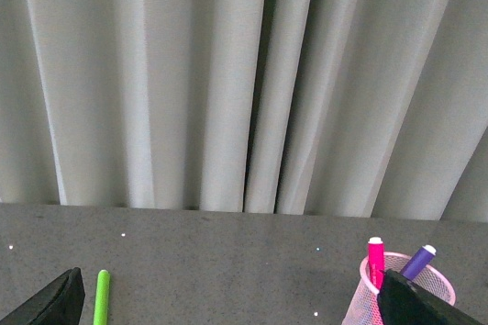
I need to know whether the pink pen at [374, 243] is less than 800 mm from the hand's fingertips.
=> Yes
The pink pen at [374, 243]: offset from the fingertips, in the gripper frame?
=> 172 mm right, 145 mm down and 220 mm forward
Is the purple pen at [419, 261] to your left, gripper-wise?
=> No
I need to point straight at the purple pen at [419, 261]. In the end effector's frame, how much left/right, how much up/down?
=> 221 mm right and 163 mm down
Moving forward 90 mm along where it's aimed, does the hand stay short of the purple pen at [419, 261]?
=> Yes
